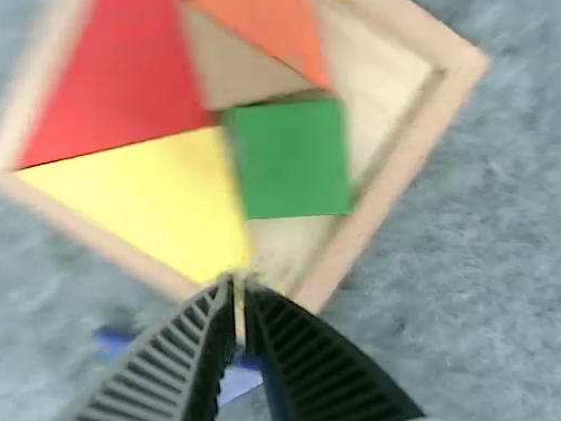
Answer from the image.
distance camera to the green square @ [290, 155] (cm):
14.5
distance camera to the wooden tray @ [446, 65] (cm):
13.7
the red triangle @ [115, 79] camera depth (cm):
14.0
